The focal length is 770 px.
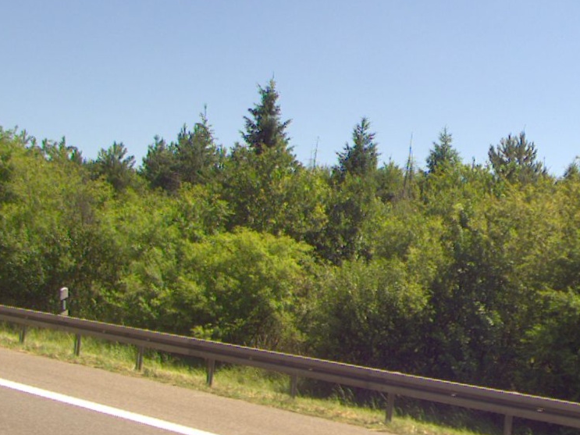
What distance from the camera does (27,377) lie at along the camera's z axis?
41.9 ft

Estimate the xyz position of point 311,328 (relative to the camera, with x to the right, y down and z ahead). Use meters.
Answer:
(0.44, 2.16, 15.77)

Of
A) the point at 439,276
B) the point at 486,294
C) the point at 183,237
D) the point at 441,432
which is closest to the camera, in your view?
the point at 441,432

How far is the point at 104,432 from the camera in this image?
859cm

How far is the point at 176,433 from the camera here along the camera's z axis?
9.24m

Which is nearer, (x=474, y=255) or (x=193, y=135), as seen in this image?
(x=474, y=255)

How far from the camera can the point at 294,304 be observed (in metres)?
18.5

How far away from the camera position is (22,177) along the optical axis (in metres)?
26.7

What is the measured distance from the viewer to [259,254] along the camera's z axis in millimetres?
18873

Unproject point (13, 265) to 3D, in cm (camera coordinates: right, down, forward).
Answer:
(-768, 143, 2367)

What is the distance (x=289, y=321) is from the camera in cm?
1747

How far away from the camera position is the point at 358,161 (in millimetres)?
57998

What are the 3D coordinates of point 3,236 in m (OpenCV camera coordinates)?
(-8.44, 0.65, 25.31)

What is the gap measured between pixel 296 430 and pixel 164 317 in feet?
35.5

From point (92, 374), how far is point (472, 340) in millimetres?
6914

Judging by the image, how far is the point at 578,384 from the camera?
12278 mm

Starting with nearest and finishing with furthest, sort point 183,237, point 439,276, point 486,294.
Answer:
point 486,294, point 439,276, point 183,237

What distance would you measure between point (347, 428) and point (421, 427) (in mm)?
1581

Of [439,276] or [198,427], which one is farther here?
[439,276]

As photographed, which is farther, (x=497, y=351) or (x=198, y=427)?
(x=497, y=351)

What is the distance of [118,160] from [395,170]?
66.4 ft

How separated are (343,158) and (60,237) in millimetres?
37659

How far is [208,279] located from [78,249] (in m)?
5.98
